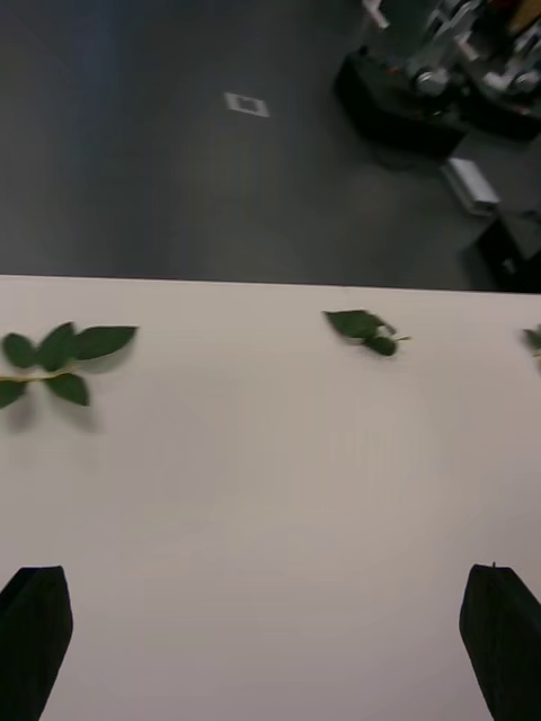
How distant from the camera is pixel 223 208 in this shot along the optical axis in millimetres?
1821

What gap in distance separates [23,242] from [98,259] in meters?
0.23

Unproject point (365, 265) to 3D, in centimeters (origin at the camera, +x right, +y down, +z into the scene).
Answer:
(43.4, -42.6, 196.7)

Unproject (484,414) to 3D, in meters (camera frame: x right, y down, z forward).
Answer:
(0.290, 0.072, 0.591)

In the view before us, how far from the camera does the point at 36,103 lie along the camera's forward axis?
176.5 centimetres

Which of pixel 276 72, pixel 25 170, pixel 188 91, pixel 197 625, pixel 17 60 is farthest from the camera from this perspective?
pixel 276 72

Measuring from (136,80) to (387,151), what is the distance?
4.672ft

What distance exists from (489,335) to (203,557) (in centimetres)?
55.2

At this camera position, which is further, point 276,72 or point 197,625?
point 276,72

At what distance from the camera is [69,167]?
1.65 meters

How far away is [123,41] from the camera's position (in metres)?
2.22

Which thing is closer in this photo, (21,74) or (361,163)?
(21,74)

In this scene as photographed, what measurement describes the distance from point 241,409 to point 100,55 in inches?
92.65

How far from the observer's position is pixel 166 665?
0.33 meters

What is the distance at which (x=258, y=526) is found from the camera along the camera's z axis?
40.6 cm

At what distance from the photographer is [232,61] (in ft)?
8.24

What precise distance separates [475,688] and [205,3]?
11.688 feet

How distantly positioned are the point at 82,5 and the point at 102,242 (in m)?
1.67

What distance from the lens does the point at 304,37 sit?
3.06 meters

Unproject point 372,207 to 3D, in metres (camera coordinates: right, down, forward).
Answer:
(0.526, -0.772, 2.221)

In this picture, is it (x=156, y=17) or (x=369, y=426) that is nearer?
(x=369, y=426)

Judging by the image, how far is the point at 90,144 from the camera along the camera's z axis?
5.733 ft

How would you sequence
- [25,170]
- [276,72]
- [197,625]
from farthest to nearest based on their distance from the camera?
[276,72] > [25,170] > [197,625]
